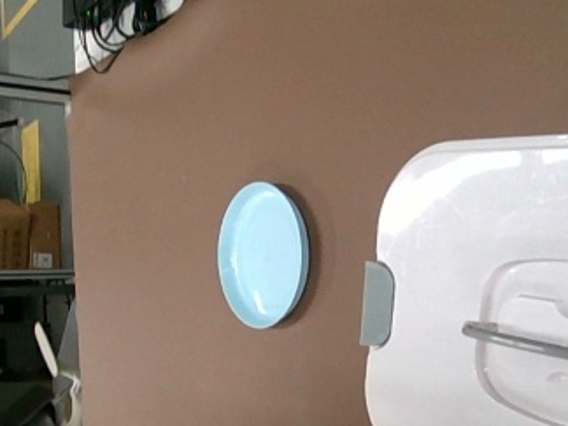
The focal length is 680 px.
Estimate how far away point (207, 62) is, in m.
0.982
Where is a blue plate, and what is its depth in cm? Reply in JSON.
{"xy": [262, 242], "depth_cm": 87.8}
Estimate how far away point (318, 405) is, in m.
0.825
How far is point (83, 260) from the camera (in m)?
1.414
